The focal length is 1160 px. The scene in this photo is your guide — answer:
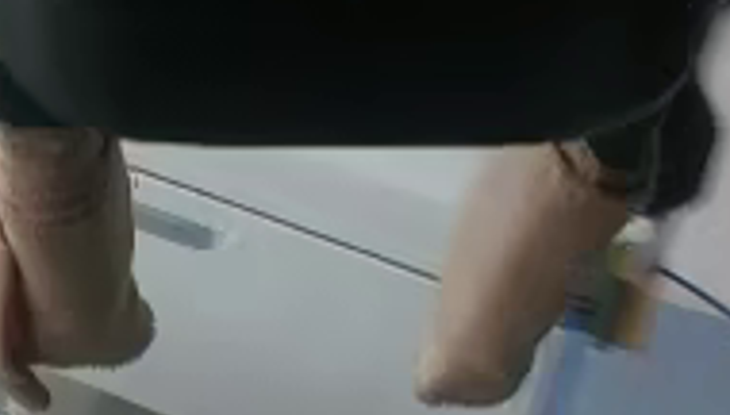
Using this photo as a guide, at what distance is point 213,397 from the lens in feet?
3.909

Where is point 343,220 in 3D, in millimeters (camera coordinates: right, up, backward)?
(-21, -13, -1170)

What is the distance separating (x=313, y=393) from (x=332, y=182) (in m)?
0.215

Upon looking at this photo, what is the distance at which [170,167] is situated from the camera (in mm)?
1175

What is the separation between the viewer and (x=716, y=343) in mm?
1126

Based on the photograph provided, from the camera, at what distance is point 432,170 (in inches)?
45.19

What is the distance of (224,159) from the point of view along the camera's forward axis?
116.8 cm

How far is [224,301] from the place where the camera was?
1.170 meters

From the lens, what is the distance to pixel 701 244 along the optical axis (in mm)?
1236

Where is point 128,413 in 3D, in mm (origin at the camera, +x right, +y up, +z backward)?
(-145, -127, -706)

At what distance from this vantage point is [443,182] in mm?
1148

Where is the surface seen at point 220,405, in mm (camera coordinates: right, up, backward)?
(-148, -205, -1194)

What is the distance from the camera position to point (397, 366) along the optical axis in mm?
1162
